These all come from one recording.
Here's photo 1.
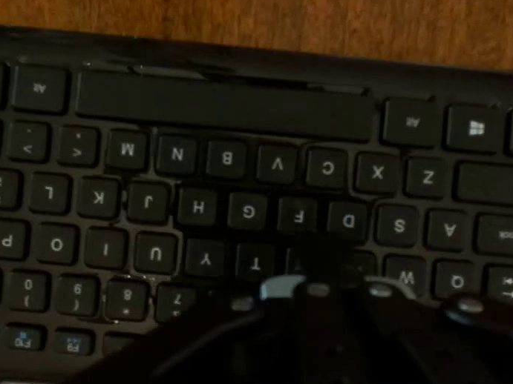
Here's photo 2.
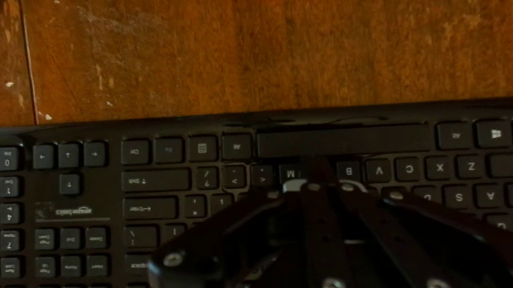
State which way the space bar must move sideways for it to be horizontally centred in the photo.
left
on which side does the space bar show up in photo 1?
left
